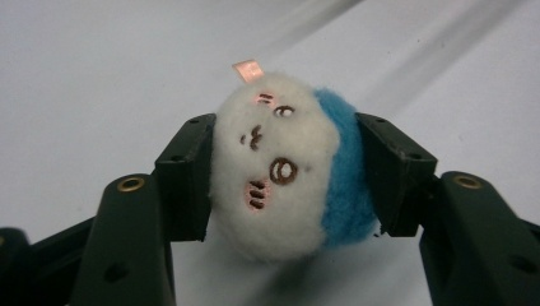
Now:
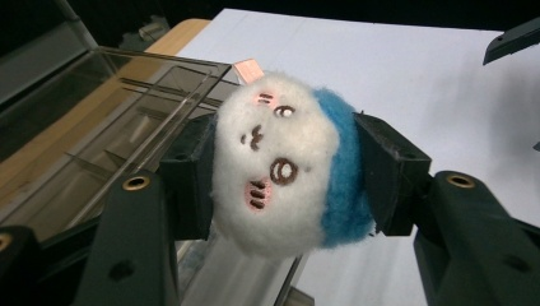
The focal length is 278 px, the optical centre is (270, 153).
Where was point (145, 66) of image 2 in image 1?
out of view
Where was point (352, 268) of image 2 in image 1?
out of view
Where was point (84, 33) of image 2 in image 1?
out of view
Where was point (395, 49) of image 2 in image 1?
out of view
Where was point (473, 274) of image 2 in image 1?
on the gripper
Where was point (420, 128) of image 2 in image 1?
out of view
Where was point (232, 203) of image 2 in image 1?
moved
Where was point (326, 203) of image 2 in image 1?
moved
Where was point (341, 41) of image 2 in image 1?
out of view
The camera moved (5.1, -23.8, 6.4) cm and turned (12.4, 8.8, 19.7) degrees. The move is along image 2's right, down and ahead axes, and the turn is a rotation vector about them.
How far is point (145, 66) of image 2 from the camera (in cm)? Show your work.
Same point in image 1: out of view, so can't triangulate
Depth ≈ 21.2 cm
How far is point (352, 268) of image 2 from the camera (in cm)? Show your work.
Same point in image 1: out of view, so can't triangulate
Depth ≈ 19.1 cm
